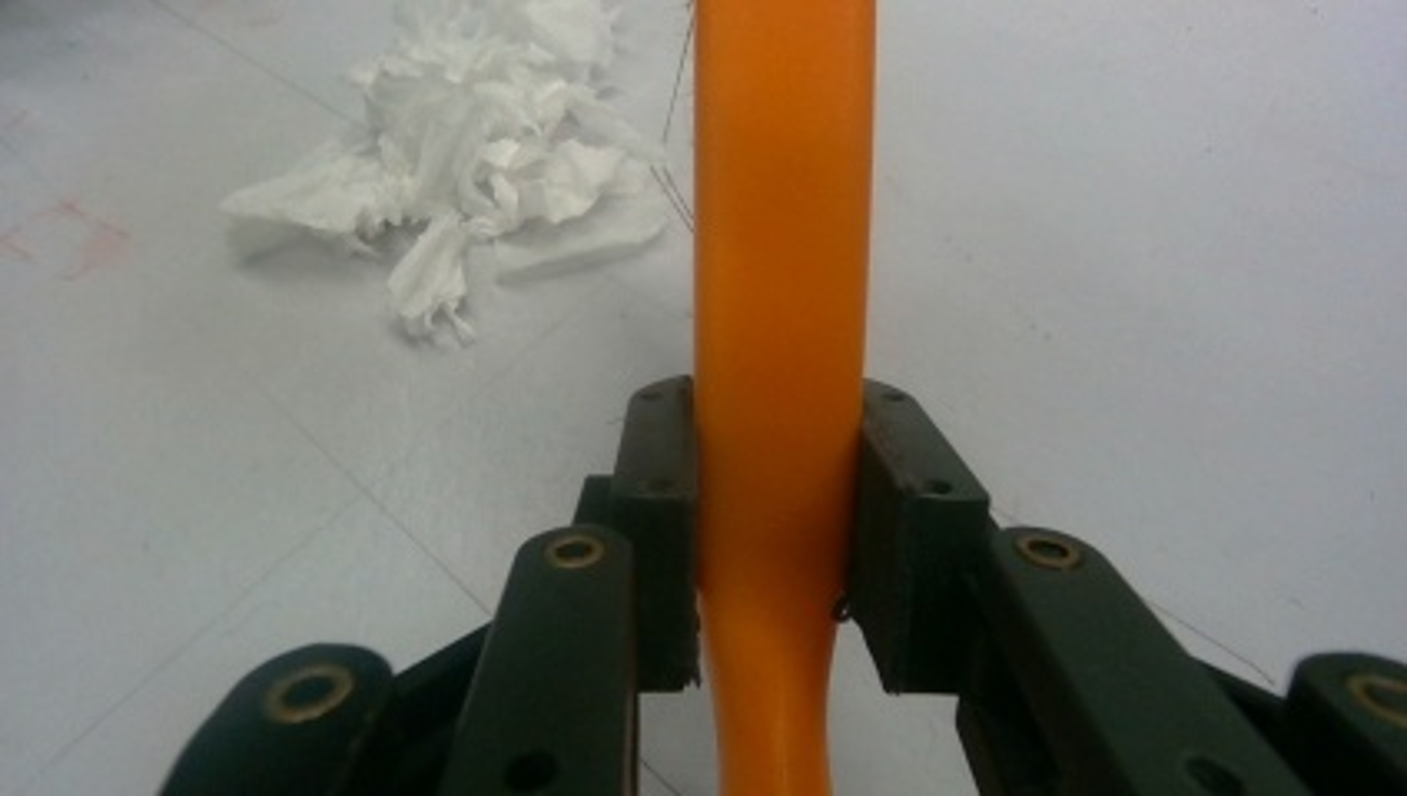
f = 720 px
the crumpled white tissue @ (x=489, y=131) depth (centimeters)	26
